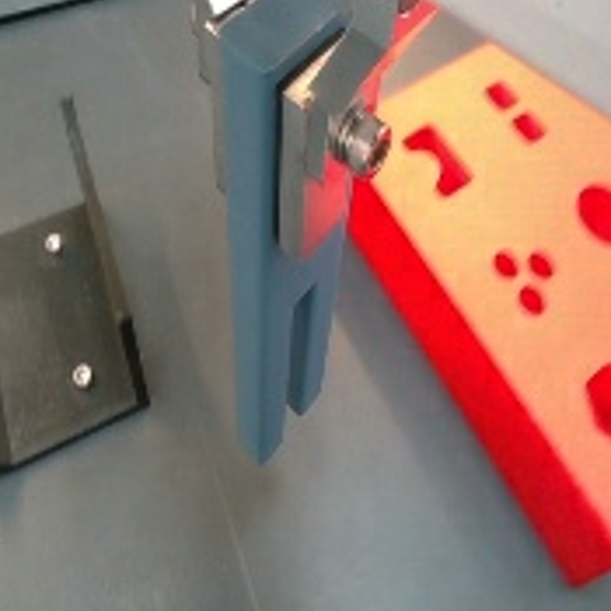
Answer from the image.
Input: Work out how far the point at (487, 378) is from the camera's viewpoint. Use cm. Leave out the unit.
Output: 30.1
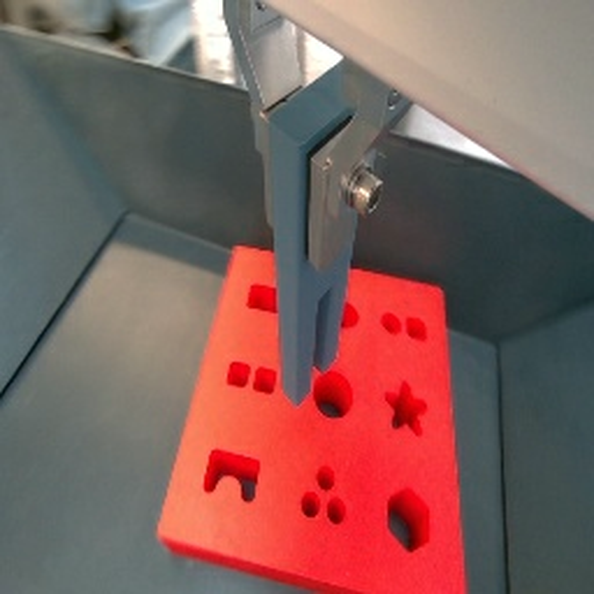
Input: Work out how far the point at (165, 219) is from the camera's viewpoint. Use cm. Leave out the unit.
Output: 47.2
